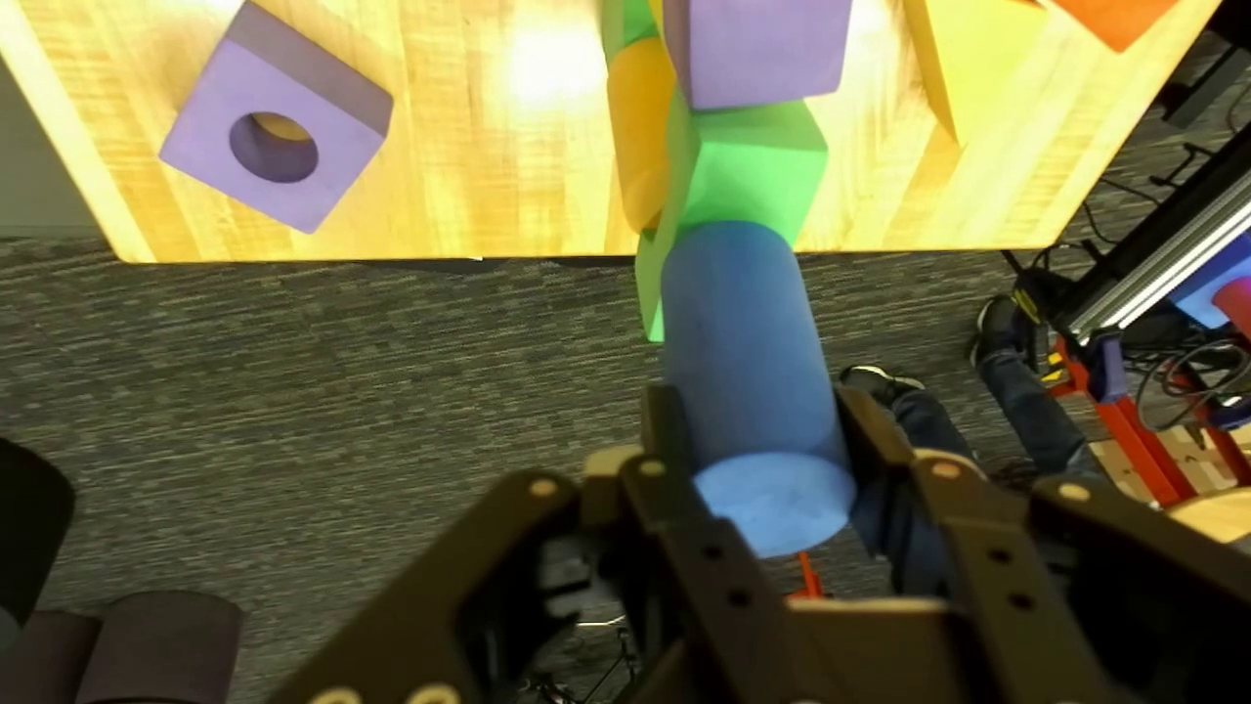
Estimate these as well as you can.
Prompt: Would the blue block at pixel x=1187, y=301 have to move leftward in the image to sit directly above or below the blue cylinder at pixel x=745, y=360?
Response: Yes.

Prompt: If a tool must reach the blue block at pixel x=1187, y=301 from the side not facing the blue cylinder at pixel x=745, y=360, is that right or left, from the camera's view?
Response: Right.

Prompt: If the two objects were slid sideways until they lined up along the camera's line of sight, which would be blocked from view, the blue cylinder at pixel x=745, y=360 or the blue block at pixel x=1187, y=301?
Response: The blue block.

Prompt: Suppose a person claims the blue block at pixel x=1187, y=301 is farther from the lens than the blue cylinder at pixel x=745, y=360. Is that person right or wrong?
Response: Right.

